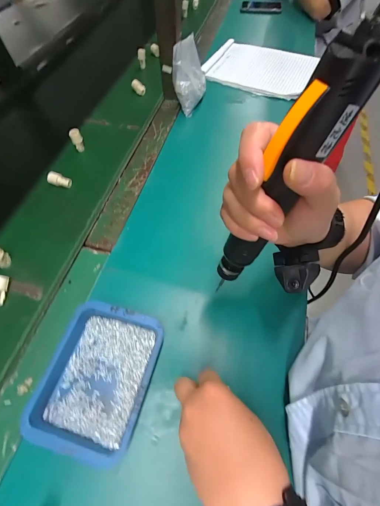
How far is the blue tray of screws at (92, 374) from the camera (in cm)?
29.9
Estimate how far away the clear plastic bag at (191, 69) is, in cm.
58.1
